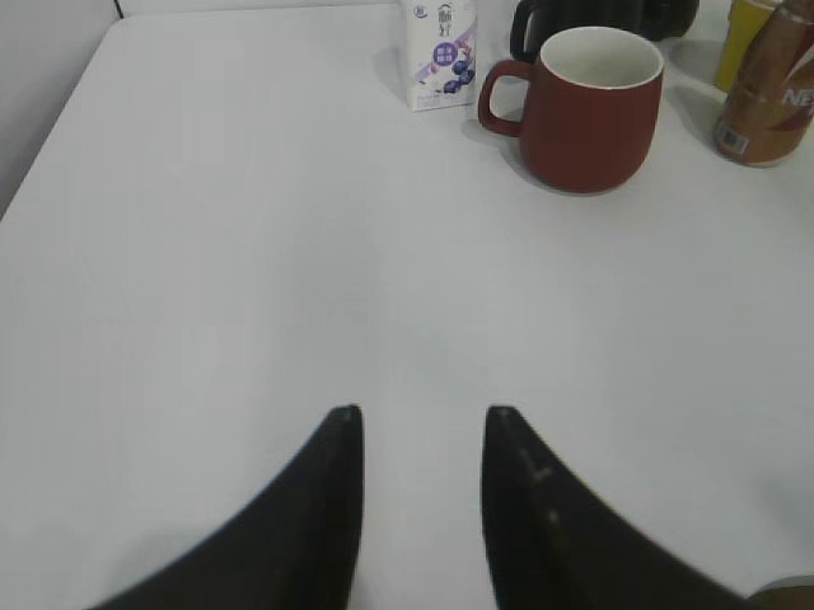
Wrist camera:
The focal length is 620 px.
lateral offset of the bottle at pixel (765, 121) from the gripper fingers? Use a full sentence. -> To be in line with the bottle at pixel (765, 121), the fingertips should slide 235 mm right.
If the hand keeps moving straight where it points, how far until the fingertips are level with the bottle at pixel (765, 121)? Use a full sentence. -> Along the gripper's pointing direction, the bottle at pixel (765, 121) lies ahead of the fingertips by 338 mm.
